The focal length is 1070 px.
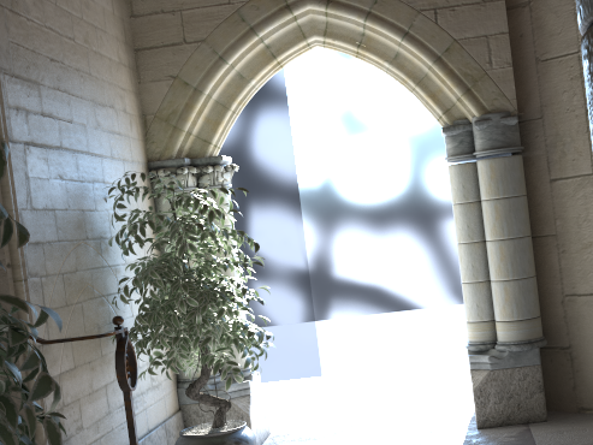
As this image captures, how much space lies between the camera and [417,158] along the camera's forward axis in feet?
25.8

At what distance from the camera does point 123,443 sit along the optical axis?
16.8ft

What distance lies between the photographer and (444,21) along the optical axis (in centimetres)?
599

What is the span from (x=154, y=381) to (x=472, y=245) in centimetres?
195

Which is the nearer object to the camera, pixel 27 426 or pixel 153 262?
pixel 27 426

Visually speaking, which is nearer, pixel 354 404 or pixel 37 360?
pixel 37 360

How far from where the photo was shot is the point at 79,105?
515 cm

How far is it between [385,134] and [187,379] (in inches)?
105

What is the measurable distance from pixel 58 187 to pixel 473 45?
8.27ft

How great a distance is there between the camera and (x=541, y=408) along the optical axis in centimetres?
589

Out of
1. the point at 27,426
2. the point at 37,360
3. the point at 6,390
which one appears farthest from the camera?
the point at 6,390

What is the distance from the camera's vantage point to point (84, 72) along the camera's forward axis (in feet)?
17.4

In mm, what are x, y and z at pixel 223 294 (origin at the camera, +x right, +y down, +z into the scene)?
(-333, 329, 4916)

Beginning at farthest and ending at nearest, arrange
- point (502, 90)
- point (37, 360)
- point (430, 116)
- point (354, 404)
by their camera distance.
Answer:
point (430, 116)
point (354, 404)
point (502, 90)
point (37, 360)

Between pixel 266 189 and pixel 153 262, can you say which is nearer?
pixel 153 262

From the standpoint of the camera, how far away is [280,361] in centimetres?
1231

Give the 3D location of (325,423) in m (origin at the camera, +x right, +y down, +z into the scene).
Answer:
(0.18, 1.29, 6.78)

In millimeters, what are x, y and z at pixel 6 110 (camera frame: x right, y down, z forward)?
(-1119, -433, 4273)

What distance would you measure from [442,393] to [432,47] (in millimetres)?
2568

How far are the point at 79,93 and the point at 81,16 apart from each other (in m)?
0.43

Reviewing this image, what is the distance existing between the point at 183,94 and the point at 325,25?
2.98 feet

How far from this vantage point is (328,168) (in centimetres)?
796

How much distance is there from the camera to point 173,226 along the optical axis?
5.05 meters
